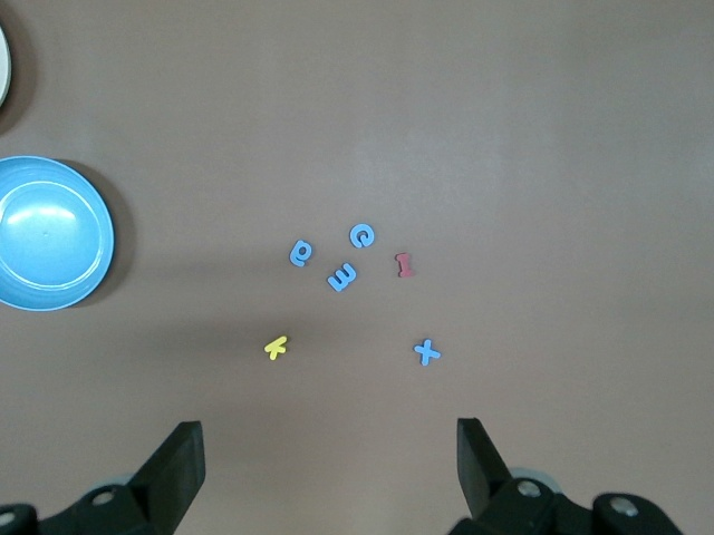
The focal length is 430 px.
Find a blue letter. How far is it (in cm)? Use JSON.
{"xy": [340, 279], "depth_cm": 58.4}
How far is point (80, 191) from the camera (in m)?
0.55
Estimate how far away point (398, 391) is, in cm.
61.4
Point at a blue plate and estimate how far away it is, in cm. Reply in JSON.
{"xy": [56, 222], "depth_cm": 56.0}
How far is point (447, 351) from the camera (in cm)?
60.8
